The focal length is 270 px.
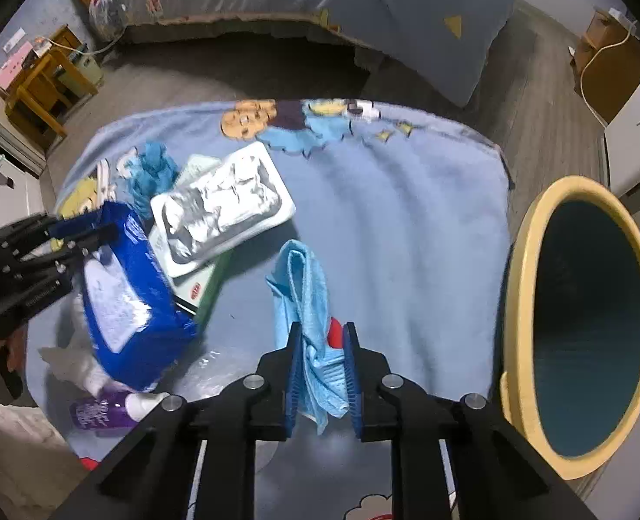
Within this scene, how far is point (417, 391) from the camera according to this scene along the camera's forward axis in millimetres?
70

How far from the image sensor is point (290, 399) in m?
0.071

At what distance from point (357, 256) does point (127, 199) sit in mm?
231

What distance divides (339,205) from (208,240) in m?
0.091

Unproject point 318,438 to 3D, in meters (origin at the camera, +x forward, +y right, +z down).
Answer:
(0.141, -0.001, 0.112)

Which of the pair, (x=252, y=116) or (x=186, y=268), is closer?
(x=186, y=268)

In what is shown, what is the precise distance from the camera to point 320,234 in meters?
0.180

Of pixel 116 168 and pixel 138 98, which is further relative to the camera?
pixel 138 98

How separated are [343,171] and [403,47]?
278mm

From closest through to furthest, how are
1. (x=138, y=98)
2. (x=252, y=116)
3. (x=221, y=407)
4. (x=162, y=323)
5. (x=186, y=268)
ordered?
(x=221, y=407), (x=162, y=323), (x=186, y=268), (x=252, y=116), (x=138, y=98)

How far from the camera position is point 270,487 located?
0.132 metres

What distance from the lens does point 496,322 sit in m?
0.145

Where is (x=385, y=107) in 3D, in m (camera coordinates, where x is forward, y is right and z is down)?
(0.200, 0.056, -0.133)

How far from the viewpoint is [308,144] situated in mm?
200

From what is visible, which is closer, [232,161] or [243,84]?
[232,161]

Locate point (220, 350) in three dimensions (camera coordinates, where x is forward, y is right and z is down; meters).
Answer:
(0.167, -0.068, 0.061)

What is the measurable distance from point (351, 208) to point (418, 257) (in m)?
0.056

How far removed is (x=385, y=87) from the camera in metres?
0.415

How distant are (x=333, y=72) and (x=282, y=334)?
661mm

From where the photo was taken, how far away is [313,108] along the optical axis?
209 mm

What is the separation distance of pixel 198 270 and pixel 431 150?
191 millimetres

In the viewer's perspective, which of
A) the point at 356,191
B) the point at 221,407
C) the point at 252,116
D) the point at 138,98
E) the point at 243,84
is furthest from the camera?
the point at 138,98

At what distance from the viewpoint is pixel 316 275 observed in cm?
12.3
